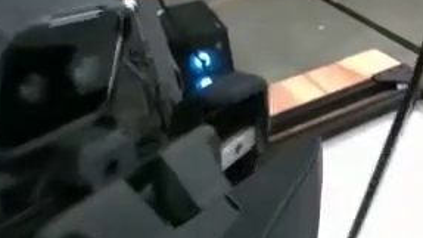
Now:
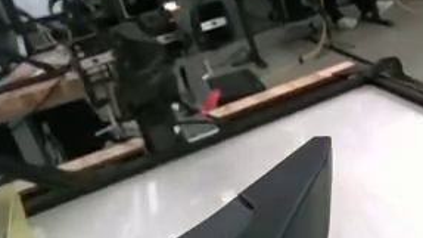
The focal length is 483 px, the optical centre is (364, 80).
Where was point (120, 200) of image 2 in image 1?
out of view
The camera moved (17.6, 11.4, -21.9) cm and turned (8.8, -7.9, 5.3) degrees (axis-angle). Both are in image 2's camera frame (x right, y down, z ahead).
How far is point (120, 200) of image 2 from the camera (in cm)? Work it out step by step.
Same point in image 1: out of view, so can't triangulate
Depth by eye ~ 65.6 cm
